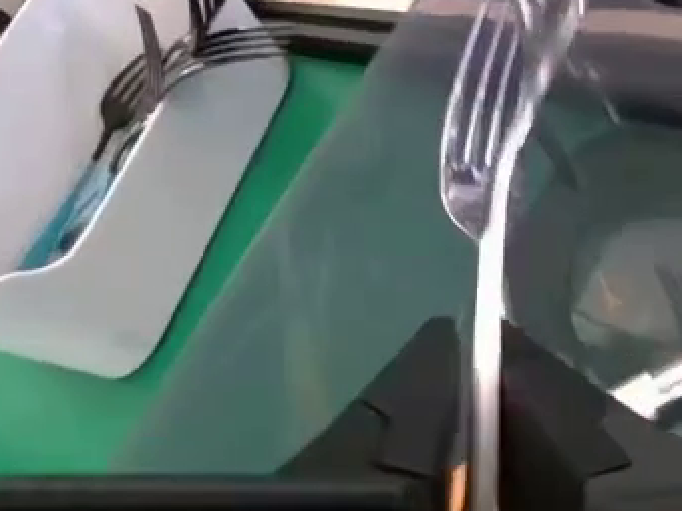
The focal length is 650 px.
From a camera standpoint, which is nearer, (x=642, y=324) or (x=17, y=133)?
(x=642, y=324)

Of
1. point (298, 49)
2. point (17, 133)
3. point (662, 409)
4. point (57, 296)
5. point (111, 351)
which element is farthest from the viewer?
point (17, 133)

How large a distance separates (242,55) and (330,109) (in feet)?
0.161

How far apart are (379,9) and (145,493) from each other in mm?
280

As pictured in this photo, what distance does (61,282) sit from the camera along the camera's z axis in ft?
0.856

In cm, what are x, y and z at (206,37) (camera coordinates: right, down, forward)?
(-5.8, -9.6, 29.1)

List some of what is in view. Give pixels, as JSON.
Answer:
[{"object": "orange-handled fork", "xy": [495, 109]}]

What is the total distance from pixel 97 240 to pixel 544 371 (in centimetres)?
22.3

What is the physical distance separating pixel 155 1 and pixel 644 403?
0.327 metres

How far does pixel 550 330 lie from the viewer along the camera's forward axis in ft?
0.581

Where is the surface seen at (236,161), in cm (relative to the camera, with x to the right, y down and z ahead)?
(-4.8, -4.4, 31.6)

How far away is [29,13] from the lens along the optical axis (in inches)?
14.56

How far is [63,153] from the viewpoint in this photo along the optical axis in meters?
0.388

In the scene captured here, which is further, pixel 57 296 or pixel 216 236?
pixel 216 236

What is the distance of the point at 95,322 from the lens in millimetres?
278

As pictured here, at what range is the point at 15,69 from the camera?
1.216 feet

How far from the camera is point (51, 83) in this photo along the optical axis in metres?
0.382

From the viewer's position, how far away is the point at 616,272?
175 millimetres
